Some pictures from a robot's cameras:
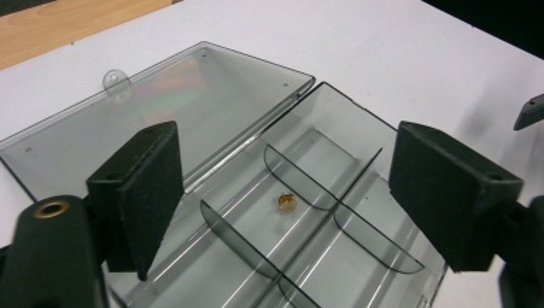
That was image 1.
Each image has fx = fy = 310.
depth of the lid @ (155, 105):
24 cm
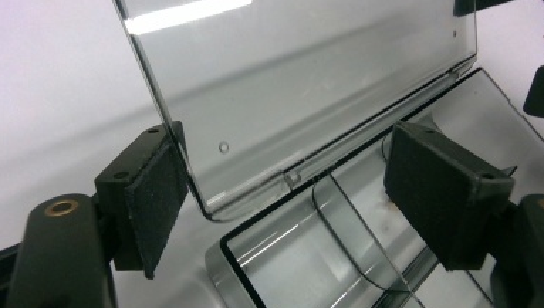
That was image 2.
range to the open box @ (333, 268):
15 cm
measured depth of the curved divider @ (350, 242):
15 cm
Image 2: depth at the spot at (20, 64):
13 cm
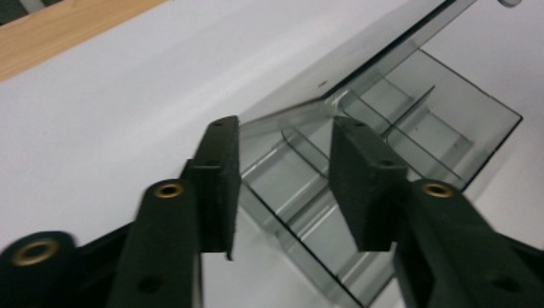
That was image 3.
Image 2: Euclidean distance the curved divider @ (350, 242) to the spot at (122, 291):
10 cm
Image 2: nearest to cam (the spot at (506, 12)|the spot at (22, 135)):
the spot at (22, 135)
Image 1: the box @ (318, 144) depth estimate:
25 cm
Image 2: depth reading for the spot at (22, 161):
12 cm
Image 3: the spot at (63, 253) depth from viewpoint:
6 cm
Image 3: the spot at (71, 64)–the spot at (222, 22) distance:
15 cm
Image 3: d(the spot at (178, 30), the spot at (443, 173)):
27 cm
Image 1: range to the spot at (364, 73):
32 cm
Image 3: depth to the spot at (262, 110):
26 cm
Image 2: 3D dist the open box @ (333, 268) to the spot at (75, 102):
14 cm
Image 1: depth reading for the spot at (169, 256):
18 cm
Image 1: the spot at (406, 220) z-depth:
22 cm
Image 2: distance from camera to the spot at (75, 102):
13 cm
